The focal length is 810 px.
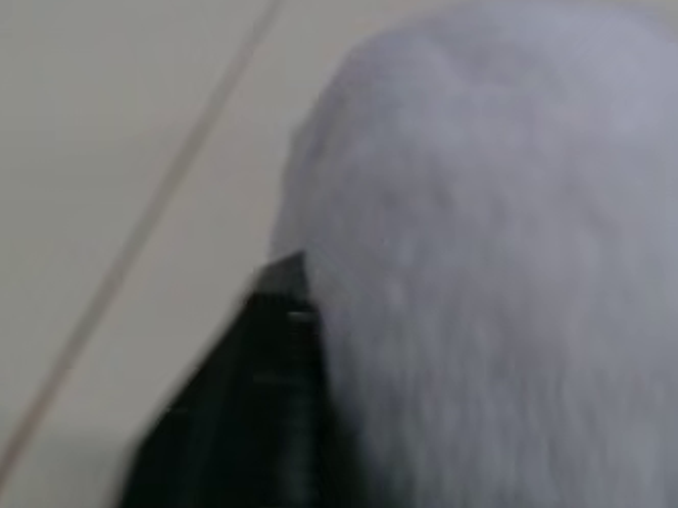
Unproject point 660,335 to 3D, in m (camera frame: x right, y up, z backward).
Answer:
(0.024, -0.006, -0.059)

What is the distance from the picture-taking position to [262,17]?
0.29 metres

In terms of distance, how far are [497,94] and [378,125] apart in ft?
0.03

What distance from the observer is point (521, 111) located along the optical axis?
0.06m

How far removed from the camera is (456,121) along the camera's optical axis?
2.55 inches

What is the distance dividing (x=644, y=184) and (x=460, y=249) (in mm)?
15

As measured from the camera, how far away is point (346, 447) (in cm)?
6.6

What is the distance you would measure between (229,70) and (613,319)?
0.23 meters

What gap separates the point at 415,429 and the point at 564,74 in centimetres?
3.1

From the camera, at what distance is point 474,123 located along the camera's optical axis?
64 mm

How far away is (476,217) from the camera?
0.200 feet

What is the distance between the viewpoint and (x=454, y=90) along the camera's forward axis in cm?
6.7

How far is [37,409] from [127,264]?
0.04 metres

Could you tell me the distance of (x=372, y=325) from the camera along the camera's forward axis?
64 millimetres

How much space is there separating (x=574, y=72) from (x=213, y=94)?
21.0cm

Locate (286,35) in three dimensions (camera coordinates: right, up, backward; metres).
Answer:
(-0.018, 0.078, -0.283)

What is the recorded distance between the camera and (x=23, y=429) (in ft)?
0.61

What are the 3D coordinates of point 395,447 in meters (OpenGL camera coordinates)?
(0.004, -0.015, -0.062)
